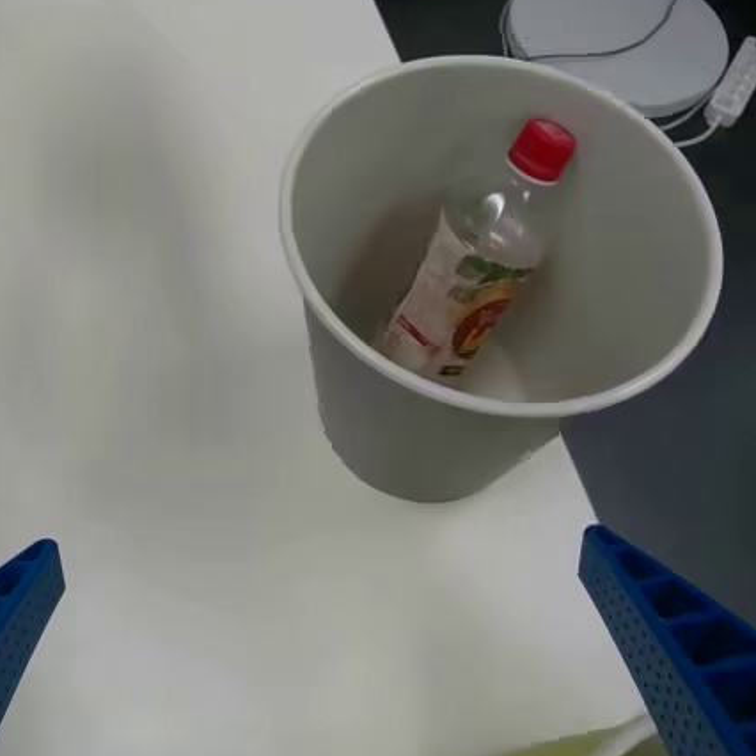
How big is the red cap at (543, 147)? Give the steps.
Actual size ≈ 3.0 cm
Opposite edges: (528, 174), (557, 125)
Size in pixels = sqrt((557 - 528)^2 + (174 - 125)^2) = 57 px
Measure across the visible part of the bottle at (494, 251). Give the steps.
Actual size ≈ 6.1 cm
Opposite edges: (439, 225), (533, 270)
Size in pixels = sqrt((533 - 439)^2 + (270 - 225)^2) = 104 px
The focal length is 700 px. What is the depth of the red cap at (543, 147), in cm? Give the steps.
Distance = focal length * actual size / size in pixels = 700 * 3.0 / 57 = 36.8 cm
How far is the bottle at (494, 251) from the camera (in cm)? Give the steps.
Distance = focal length * actual size / size in pixels = 700 * 6.1 / 104 = 41.1 cm
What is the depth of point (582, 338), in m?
0.441
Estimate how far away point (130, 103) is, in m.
0.660
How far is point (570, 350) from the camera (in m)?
0.458
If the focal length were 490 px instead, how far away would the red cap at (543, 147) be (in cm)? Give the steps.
Distance = focal length * actual size / size in pixels = 490 * 3.0 / 57 = 25.8 cm
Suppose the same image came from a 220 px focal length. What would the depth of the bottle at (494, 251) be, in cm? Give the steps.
Distance = focal length * actual size / size in pixels = 220 * 6.1 / 104 = 12.9 cm
